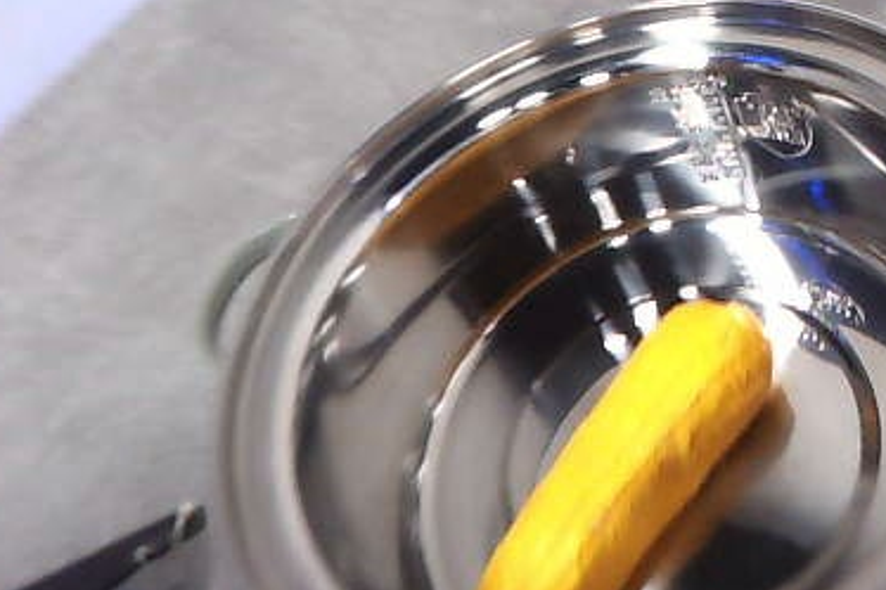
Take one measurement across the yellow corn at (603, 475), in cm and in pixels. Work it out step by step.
Physical size ≈ 4.3 cm
Edge pixels: (564, 446), (672, 527)
Size in pixels = sqrt((672 - 564)^2 + (527 - 446)^2) = 135 px
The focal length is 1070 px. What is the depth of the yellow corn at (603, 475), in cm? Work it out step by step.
Distance from the camera = focal length * physical size / size in pixels = 1070 * 4.3 / 135 = 34.1 cm
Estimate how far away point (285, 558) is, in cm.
28.8
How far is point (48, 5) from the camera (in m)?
1.26
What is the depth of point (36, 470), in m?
0.52
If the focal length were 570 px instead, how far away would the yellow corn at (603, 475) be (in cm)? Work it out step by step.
Distance from the camera = focal length * physical size / size in pixels = 570 * 4.3 / 135 = 18.2 cm
